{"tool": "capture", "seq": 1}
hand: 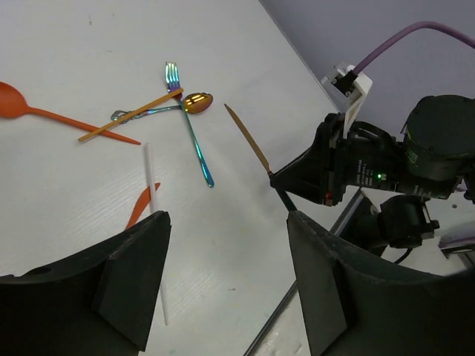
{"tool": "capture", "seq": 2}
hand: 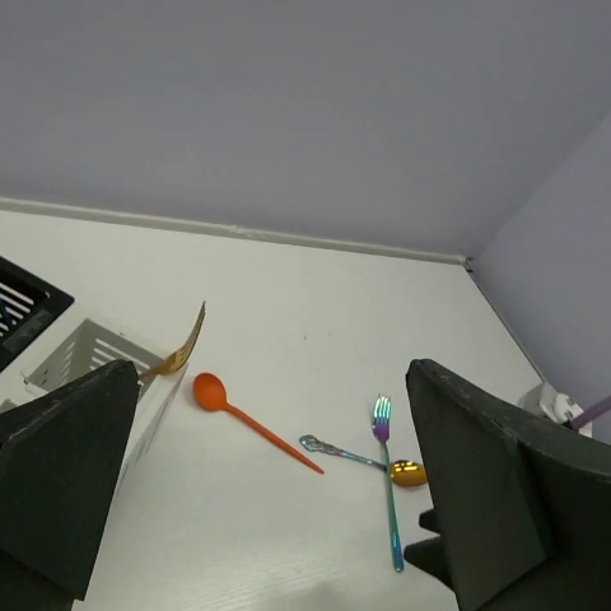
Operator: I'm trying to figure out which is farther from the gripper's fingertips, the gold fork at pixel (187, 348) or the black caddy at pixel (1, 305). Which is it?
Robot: The black caddy
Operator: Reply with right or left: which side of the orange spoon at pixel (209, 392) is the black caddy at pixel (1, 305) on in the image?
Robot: Left
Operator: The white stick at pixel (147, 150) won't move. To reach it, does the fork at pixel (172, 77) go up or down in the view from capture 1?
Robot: Down
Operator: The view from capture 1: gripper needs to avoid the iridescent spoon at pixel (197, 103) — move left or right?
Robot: Right
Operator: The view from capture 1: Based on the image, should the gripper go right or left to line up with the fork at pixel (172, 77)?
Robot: Left
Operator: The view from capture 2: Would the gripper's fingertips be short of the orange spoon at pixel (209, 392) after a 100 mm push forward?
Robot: Yep
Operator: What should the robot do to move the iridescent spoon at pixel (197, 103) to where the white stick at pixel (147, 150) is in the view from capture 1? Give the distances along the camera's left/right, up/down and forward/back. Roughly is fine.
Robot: 59 mm left, 81 mm down, 62 mm back
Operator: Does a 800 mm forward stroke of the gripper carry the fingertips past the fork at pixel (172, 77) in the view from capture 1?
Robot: Yep
